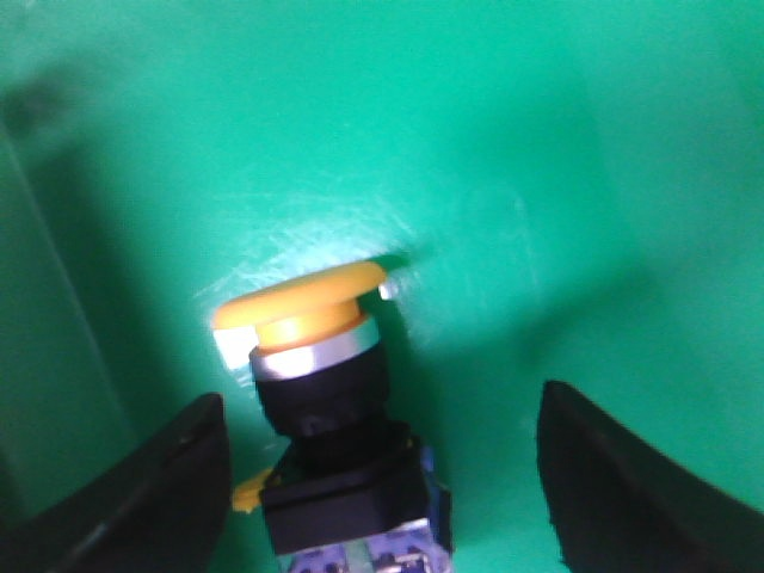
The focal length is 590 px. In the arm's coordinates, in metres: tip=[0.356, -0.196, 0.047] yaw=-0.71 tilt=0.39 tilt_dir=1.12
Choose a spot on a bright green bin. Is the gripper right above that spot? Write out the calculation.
Bright green bin: at (550, 161)
Where the gripper would land: (400, 414)
Error right in the image ≈ 0.037 m
Error up in the image ≈ 0.060 m
Image right, in the arm's axes = (cos(yaw), sin(yaw)) = (cos(-0.71), sin(-0.71)) = (0.758, -0.652)
Image up, in the arm's axes = (-sin(yaw), cos(yaw)) = (0.652, 0.758)
Move = error right · image right + error up · image up = 0.037 · (0.758, -0.652) + 0.060 · (0.652, 0.758) = (0.067, 0.021) m
New position = tip + move = (0.356, -0.196) + (0.067, 0.021) = (0.423, -0.175) m
Length of the move = √(0.067² + 0.021²) = 0.070 m
Lined up (within 0.02 m)? 0.070 ≥ 0.02, so no
